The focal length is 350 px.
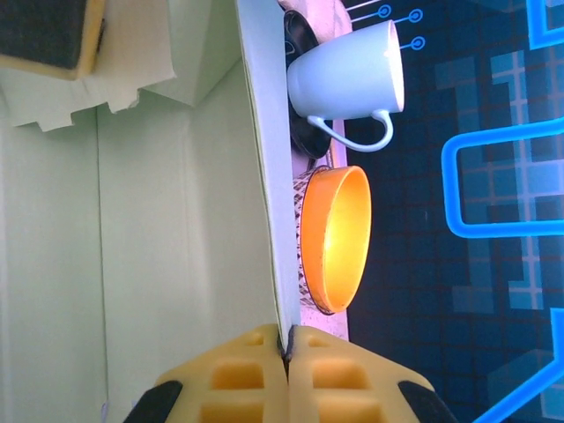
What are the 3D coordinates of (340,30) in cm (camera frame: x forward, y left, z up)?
(45.3, -7.6, 24.4)

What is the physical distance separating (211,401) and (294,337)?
28 millimetres

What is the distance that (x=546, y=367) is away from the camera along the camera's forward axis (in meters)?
0.405

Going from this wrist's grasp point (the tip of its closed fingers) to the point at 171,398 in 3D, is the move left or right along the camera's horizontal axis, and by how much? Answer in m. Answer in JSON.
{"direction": "left", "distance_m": 0.020}

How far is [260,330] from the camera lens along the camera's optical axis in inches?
3.37

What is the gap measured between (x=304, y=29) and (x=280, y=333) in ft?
1.191

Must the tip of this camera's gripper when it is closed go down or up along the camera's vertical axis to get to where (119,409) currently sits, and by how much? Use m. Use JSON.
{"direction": "down", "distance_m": 0.062}

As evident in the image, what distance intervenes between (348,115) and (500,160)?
219mm

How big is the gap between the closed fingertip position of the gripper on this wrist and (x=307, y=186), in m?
0.152

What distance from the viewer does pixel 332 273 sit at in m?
0.292

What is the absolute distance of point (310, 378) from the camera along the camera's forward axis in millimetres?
64

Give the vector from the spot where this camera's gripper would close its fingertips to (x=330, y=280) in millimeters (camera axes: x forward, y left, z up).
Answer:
(192, -38, -20)

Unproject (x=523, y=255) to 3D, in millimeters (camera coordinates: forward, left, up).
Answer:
(412, -290, -48)

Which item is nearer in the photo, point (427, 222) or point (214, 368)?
point (214, 368)

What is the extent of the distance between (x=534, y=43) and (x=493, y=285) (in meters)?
0.291

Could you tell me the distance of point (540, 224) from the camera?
40.3cm

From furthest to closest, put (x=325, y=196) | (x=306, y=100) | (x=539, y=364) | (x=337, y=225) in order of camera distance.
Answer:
(x=539, y=364)
(x=306, y=100)
(x=337, y=225)
(x=325, y=196)

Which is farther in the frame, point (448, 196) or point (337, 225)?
point (448, 196)

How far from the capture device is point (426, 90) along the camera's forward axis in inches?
17.81

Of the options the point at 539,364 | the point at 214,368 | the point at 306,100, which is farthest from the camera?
the point at 539,364

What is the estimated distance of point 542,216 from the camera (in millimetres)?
402

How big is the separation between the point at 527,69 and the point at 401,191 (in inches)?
7.93

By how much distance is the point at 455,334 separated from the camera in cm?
44.6

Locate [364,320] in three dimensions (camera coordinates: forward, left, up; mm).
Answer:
(496, -117, -152)

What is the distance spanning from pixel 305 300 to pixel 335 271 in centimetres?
6.5

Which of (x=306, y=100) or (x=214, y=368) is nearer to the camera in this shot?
(x=214, y=368)

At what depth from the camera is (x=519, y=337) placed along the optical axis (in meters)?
0.416
